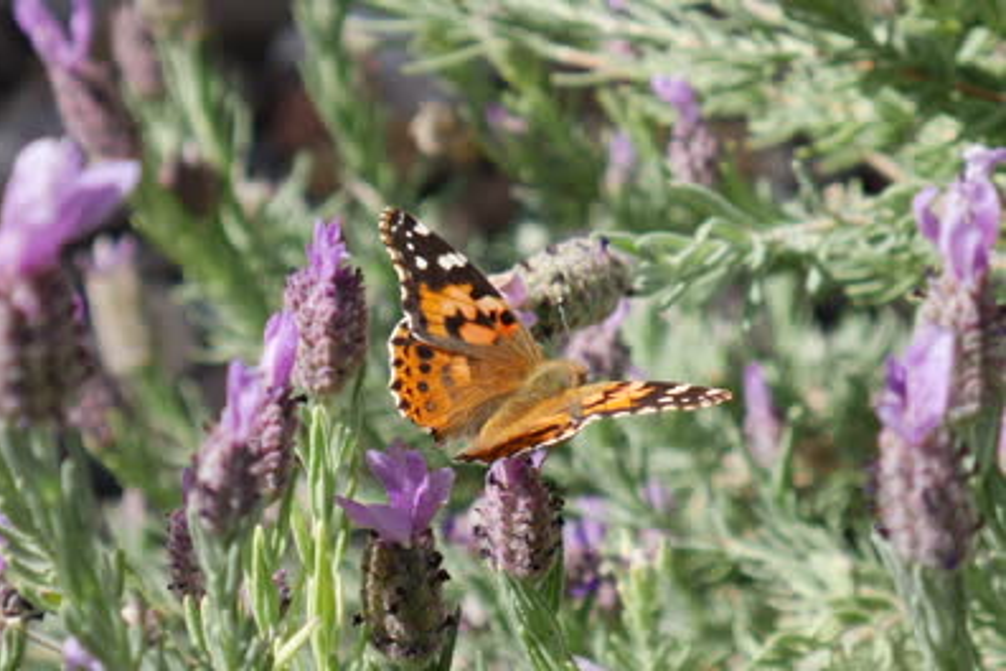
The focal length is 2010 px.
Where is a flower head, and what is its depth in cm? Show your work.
Pixel: (250, 433)
Opposite edges: (217, 532), (290, 313)
Span in pixels = √((290 - 217)² + (532 - 313)²) = 231 px
Physical span ≈ 3.0 cm
Depth = focal length · physical span / span in pixels = 2010 · 3.0 / 231 = 26.1 cm
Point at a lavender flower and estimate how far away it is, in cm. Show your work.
Pixel: (36, 283)
Opposite edges: (3, 420), (69, 143)
Span in pixels = √((69 - 3)² + (420 - 143)²) = 285 px
Physical span ≈ 3.3 cm
Depth = focal length · physical span / span in pixels = 2010 · 3.3 / 285 = 23.3 cm
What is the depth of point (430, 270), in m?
0.32
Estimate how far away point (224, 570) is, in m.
0.26
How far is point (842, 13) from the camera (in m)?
0.35
